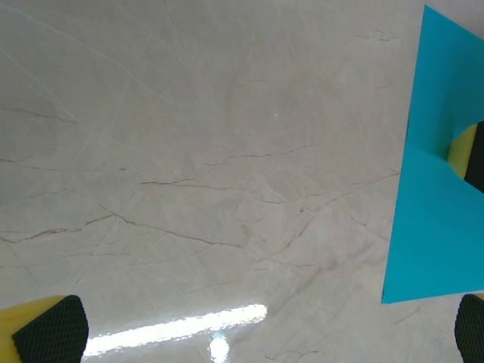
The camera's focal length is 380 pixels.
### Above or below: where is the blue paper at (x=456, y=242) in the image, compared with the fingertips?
above

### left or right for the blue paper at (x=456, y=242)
right

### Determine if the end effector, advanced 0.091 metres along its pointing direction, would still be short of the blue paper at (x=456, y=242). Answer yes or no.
yes

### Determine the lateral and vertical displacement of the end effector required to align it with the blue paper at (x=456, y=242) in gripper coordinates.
right by 0.141 metres, down by 0.099 metres

